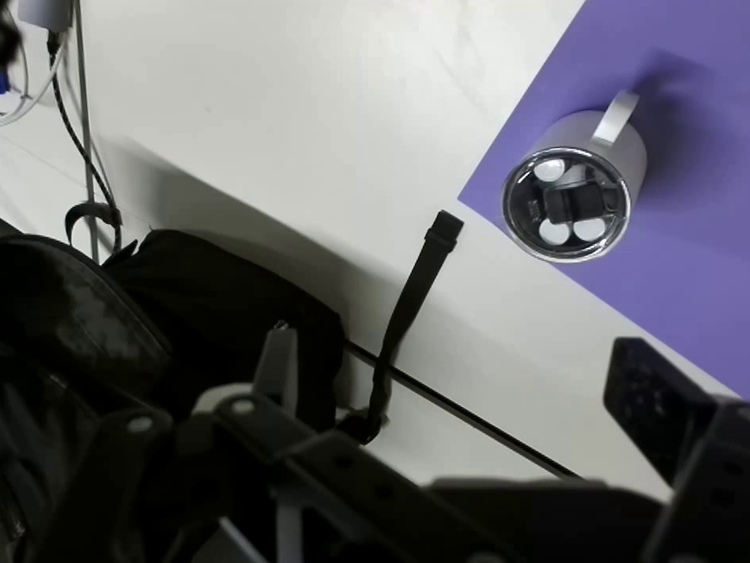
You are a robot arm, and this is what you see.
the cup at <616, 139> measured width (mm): 76
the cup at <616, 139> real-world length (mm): 115
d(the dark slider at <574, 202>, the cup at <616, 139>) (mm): 47
